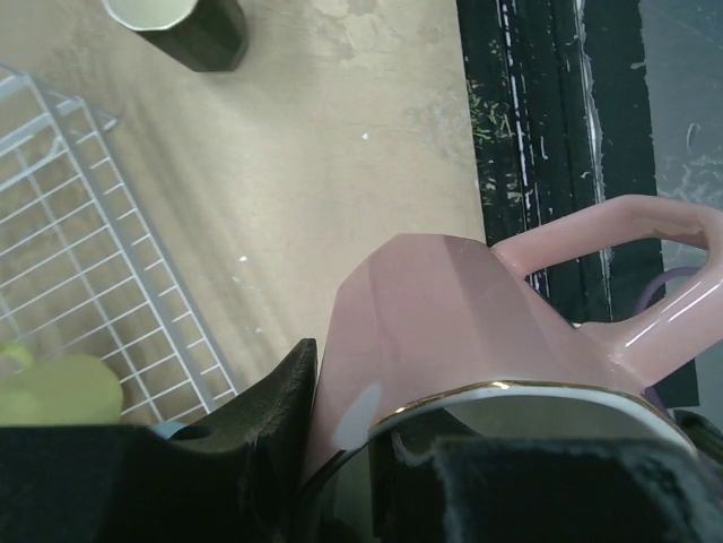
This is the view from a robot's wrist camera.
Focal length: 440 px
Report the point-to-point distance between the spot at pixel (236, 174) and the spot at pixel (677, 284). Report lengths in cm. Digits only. 41.4
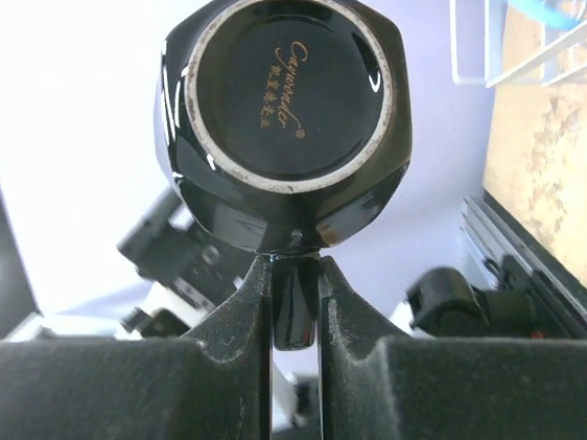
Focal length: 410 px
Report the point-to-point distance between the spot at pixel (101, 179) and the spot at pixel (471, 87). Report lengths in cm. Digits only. 68.9
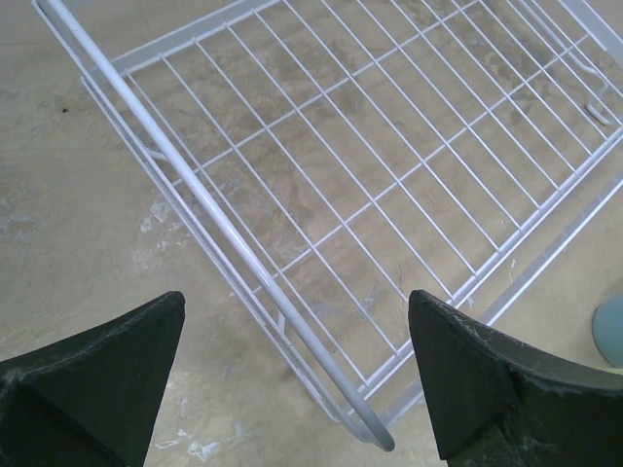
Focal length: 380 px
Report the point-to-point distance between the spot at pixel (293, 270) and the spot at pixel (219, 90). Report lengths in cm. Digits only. 16.1
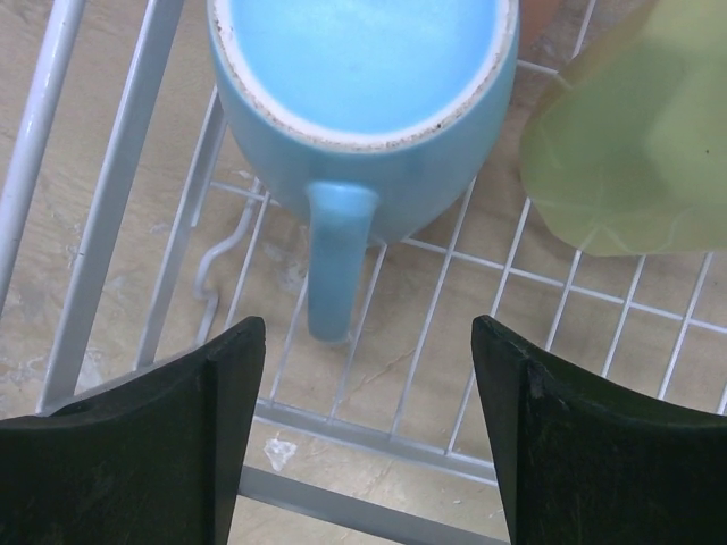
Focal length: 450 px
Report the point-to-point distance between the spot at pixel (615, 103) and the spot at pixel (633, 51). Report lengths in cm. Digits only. 1.2
